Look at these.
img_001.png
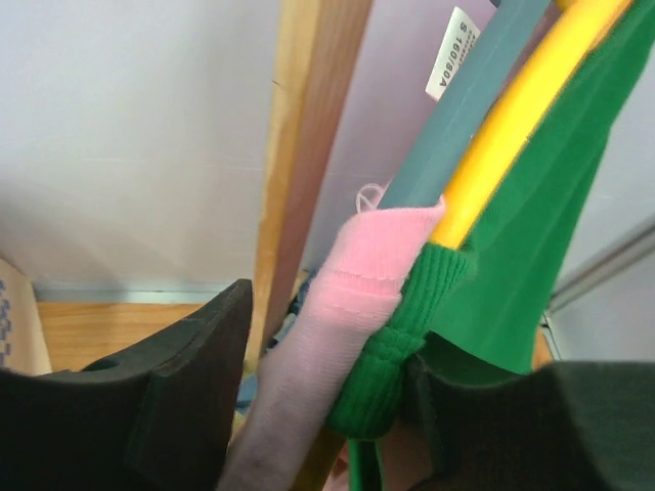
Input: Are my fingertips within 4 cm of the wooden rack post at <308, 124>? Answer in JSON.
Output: {"answer": false}
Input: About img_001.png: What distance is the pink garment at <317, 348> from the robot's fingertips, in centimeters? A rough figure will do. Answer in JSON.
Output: {"answer_cm": 7}
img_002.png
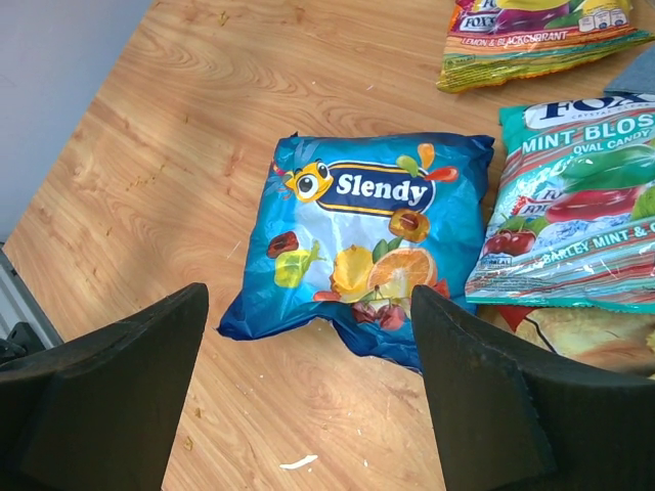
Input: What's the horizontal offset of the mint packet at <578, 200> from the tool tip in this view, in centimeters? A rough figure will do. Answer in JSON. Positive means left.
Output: {"left_cm": -15}
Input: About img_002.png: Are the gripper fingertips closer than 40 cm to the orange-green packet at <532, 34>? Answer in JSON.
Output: {"answer": true}
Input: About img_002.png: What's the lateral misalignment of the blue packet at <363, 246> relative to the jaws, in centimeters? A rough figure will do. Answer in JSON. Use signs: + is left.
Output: {"left_cm": -3}
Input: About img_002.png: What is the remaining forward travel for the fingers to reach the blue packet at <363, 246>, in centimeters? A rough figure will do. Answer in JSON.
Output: {"answer_cm": 10}
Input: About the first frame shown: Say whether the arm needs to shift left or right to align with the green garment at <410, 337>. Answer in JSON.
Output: {"answer": "right"}
